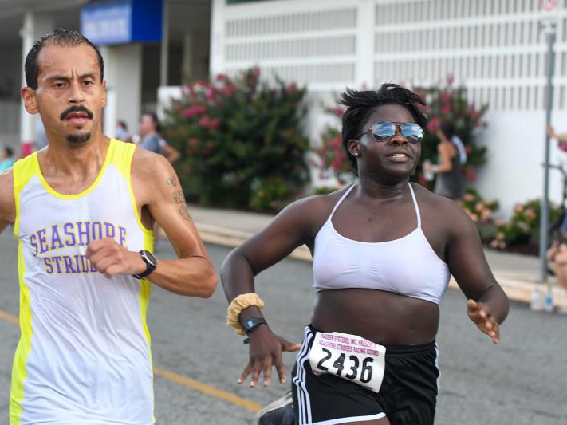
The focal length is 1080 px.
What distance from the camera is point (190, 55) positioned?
30970 millimetres

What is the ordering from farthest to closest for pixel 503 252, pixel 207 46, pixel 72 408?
1. pixel 207 46
2. pixel 503 252
3. pixel 72 408

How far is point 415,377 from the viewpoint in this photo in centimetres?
405

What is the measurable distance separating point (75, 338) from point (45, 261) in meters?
0.29

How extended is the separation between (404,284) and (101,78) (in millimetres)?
1329

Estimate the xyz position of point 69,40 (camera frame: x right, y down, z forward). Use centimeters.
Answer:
(-74, -60, 375)

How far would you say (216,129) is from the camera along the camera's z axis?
67.5 feet

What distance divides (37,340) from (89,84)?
2.99 ft

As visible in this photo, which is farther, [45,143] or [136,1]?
[136,1]

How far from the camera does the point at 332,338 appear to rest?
13.4 feet

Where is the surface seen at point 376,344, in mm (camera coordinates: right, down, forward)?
(344, 489, 4024)

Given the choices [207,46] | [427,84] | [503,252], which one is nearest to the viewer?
[503,252]

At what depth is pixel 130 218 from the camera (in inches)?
146

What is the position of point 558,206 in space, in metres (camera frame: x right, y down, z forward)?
(3.89, -0.09, 15.37)

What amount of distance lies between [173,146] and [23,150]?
352 inches

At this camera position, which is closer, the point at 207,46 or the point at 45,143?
the point at 45,143

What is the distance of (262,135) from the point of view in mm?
20434

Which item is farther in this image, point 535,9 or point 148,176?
point 535,9

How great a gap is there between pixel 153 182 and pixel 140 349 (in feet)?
1.91

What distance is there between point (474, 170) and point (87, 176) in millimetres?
14198

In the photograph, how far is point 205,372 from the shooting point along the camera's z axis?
7.69 meters

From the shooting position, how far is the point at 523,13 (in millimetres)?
16734

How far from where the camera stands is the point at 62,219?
146 inches
